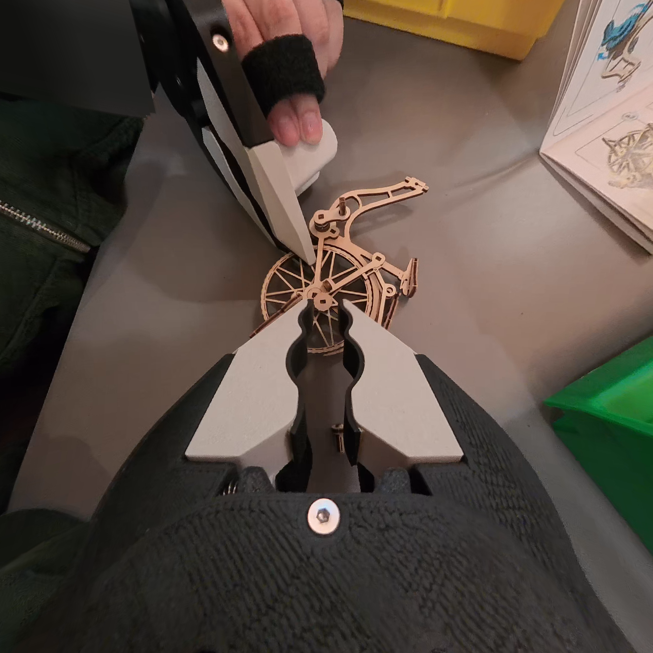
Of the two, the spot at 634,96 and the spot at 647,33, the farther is the spot at 634,96.
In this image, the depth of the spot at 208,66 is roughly 4.5 inches.
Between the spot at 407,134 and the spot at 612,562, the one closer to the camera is the spot at 612,562.
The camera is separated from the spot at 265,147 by 5.1 inches.
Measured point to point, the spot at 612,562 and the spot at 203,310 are 9.9 inches apart.
